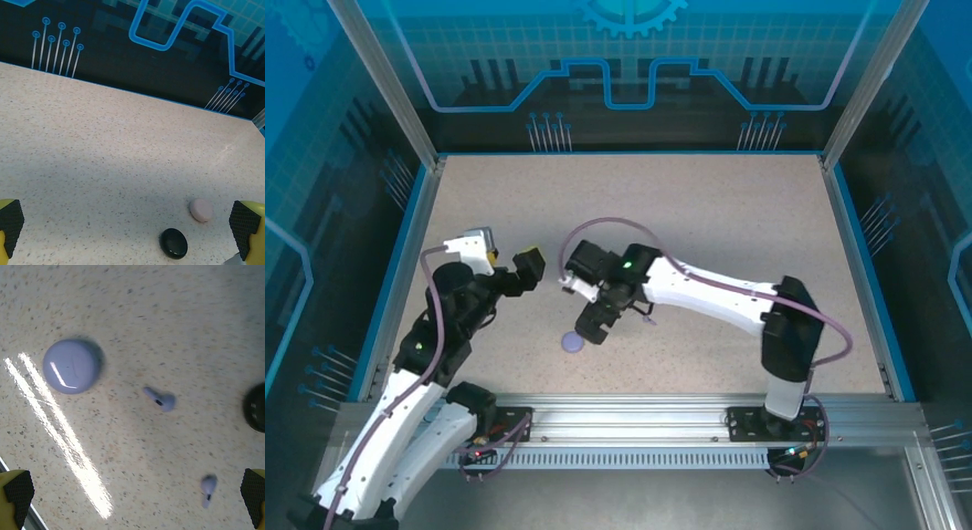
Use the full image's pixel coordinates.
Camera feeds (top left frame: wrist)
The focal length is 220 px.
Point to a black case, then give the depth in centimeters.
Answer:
[173, 243], 36.3 centimeters

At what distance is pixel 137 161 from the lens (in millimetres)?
484

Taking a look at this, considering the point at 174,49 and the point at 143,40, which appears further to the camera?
the point at 174,49

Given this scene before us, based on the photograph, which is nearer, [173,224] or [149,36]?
[173,224]

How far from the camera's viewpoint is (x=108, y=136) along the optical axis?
50.3cm

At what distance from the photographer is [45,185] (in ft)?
1.175

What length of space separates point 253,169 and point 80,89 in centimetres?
55.7

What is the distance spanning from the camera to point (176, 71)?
0.684 meters

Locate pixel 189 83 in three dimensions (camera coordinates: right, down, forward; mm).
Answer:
(189, -166, 729)

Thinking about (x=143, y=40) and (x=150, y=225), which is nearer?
(x=150, y=225)

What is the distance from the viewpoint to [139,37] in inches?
22.90

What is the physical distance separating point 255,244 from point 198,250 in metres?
0.367

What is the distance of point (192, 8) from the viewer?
0.552 m

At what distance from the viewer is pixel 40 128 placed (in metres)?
0.435

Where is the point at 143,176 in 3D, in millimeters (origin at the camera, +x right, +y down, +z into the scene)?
(23, 95, 460)

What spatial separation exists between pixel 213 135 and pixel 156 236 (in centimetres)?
42.5

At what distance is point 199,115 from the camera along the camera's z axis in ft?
2.468

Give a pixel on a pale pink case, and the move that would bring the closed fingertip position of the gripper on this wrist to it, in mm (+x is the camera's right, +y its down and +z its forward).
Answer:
(201, 209), offset (141, 122, 345)

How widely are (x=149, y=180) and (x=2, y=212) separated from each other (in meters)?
0.400
